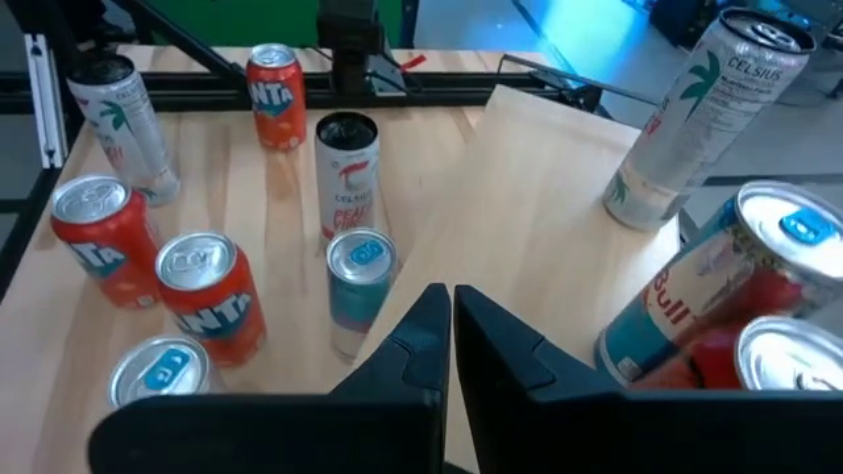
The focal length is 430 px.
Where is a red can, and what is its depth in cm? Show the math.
Position in the image: (100, 223)
Edges: (82, 265), (147, 212)
Apparent size = √((147 − 82)² + (265 − 212)²) = 84 px
True size ≈ 6.3 cm
Depth = focal length × true size / apparent size = 430 × 6.3 / 84 = 32.2 cm
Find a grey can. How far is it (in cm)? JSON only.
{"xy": [165, 368], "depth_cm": 24.3}
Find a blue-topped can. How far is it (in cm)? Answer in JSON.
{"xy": [756, 269], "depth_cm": 16.4}
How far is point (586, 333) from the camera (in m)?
0.28
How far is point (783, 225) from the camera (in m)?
0.17
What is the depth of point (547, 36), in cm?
297.6
